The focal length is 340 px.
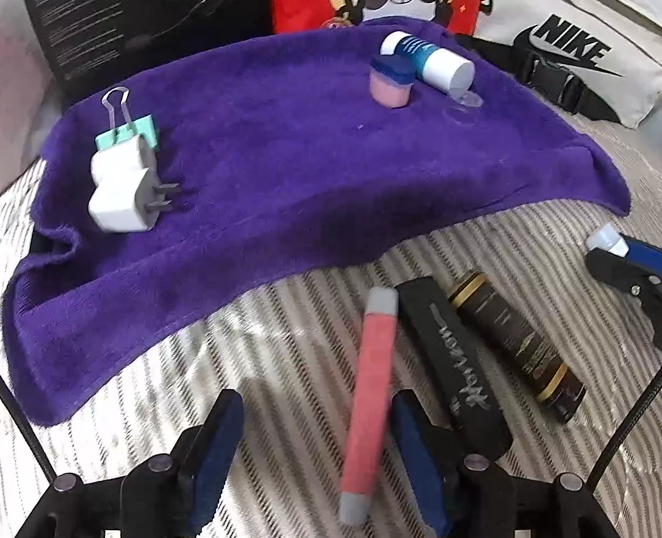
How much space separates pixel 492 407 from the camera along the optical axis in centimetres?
10.9

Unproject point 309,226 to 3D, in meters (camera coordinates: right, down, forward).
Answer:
(-0.008, -0.015, 0.122)

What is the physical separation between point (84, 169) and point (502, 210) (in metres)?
0.259

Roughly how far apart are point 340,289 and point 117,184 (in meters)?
0.122

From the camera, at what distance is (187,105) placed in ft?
0.737

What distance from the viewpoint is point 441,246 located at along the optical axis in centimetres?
16.0

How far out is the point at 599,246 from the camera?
0.152 meters

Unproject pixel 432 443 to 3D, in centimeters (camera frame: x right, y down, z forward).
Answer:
(2.8, 4.6, 8.0)

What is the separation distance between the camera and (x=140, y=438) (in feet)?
0.356

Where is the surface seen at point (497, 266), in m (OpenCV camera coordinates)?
(0.084, -0.003, 0.156)

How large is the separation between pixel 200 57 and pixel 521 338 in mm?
286

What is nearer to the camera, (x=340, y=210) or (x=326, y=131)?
(x=340, y=210)

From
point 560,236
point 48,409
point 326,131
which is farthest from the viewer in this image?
point 326,131

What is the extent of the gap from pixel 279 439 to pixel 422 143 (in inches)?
7.24

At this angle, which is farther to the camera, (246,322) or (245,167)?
(245,167)

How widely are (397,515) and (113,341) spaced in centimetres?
13.0

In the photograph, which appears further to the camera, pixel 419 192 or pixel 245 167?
pixel 245 167

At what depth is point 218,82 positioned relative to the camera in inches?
9.17

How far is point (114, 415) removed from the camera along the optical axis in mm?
112

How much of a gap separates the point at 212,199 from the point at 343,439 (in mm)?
133

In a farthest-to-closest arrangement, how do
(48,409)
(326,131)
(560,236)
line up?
(326,131)
(560,236)
(48,409)

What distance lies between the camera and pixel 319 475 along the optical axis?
10.6cm

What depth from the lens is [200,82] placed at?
0.227 meters
